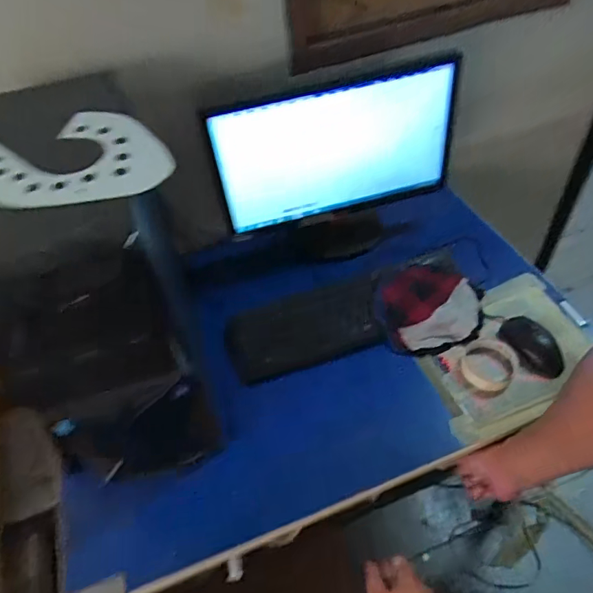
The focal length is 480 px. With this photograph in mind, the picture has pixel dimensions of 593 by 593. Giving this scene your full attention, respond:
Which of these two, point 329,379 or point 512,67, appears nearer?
point 329,379

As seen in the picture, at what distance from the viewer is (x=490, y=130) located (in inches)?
43.86

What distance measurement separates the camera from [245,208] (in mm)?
892

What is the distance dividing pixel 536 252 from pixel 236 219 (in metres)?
1.184

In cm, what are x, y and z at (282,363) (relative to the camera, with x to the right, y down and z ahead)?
(-2.4, 11.5, 81.9)

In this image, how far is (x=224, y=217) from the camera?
0.892 meters

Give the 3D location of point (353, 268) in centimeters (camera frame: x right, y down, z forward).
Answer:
(12.2, -5.9, 101.7)

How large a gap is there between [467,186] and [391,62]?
1.471ft

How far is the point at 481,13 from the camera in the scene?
2.861ft

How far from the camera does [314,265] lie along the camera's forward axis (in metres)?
0.997

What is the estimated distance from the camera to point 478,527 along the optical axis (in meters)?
1.364

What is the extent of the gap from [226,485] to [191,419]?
125mm

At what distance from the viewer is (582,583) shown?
48.90 inches

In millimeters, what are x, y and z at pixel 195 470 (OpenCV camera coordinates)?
(-160, 277, 758)

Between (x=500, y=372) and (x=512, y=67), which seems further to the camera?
(x=512, y=67)

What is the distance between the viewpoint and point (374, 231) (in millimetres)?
992

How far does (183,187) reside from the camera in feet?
2.607

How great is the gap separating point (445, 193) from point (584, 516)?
1.035 metres

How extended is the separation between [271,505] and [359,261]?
504 mm

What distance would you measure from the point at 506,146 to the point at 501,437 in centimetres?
80.0

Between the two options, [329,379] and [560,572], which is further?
[560,572]

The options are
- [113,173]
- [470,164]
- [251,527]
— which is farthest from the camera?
[470,164]

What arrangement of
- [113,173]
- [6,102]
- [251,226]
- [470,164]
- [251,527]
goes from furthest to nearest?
[470,164], [251,226], [251,527], [6,102], [113,173]
